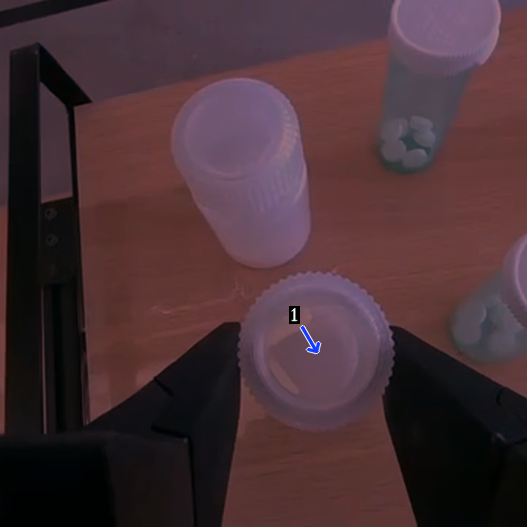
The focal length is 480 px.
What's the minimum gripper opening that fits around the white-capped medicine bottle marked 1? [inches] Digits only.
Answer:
1.2
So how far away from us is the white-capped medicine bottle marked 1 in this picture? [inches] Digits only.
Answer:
3.7
